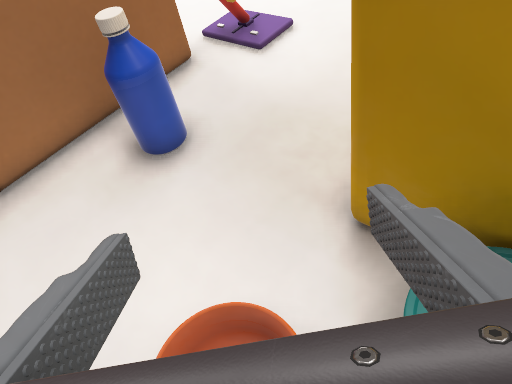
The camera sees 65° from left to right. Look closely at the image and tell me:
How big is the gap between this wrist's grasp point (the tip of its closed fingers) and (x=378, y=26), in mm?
135

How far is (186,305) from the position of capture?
335mm

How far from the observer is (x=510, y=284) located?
0.09 meters

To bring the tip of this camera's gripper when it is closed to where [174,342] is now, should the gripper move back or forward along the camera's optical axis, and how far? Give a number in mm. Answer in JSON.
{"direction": "forward", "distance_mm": 81}

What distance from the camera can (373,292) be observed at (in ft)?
1.03

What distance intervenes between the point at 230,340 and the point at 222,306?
34 millimetres

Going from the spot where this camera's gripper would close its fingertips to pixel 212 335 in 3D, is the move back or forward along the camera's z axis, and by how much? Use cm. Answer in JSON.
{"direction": "forward", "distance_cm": 10.1}

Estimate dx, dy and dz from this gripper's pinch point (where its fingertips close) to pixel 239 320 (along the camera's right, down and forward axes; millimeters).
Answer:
(-9, 71, 96)

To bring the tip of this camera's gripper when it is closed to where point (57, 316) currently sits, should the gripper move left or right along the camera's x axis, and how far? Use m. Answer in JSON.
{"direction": "left", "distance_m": 0.057}

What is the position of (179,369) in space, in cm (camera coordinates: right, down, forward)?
(-1.3, 3.1, 7.0)

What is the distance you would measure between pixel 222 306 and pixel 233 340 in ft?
0.11

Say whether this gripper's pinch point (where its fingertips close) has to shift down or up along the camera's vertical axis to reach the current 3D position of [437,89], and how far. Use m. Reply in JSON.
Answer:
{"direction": "up", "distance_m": 0.076}

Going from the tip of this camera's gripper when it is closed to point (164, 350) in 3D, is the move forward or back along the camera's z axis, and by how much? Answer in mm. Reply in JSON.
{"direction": "forward", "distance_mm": 75}

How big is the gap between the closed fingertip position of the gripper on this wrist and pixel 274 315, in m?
0.10

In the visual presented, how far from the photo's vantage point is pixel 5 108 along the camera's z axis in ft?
1.47

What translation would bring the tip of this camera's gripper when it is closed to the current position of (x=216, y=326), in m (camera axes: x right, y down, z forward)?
(-0.025, 0.076, 0.098)

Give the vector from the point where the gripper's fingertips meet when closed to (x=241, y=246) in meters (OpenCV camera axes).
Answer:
(-0.011, 0.031, 0.182)

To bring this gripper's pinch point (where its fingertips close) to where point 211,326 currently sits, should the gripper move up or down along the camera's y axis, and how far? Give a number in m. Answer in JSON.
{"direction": "down", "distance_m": 0.076}

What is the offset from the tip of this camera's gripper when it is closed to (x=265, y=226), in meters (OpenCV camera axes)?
(0.012, 0.013, 0.193)

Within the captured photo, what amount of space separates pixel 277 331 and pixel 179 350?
2.68 inches
